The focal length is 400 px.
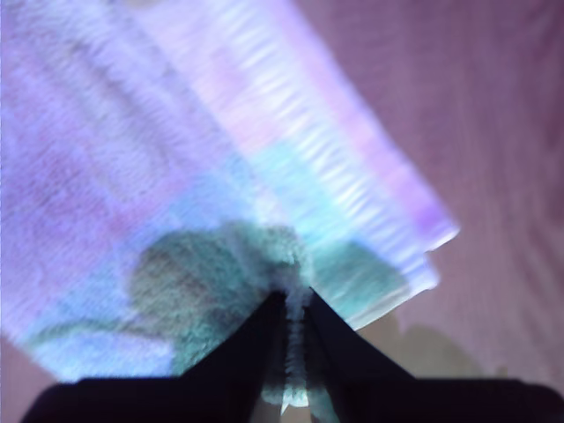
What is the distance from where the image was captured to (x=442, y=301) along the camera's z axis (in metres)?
0.18

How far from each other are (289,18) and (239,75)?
0.03 metres

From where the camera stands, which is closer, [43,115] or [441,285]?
[43,115]

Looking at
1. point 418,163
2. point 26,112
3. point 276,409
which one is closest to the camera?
point 276,409

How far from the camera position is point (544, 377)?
191mm

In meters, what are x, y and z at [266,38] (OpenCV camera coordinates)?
(-0.008, -0.067, 0.152)

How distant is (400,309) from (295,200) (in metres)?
0.07

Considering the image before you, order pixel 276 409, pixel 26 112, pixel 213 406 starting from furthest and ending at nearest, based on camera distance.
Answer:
1. pixel 26 112
2. pixel 276 409
3. pixel 213 406

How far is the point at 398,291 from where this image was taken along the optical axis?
0.17m

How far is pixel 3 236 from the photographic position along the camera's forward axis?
137mm

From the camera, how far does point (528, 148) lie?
0.604 feet

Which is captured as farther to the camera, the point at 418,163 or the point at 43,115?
the point at 418,163

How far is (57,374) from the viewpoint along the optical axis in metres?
0.14

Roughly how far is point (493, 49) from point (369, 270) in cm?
11.2

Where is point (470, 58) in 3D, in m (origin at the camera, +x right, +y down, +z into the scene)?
(0.079, -0.068, 0.175)

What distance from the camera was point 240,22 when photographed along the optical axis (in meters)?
0.15

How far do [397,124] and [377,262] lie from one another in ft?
0.19

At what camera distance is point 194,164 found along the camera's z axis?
147 millimetres

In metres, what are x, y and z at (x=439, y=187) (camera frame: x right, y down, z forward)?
(0.066, -0.012, 0.174)

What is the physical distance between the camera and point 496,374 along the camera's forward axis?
0.18 meters

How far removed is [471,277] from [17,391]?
7.22 inches

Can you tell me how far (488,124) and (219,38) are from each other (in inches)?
4.77

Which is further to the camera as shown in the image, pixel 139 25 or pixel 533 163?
pixel 533 163
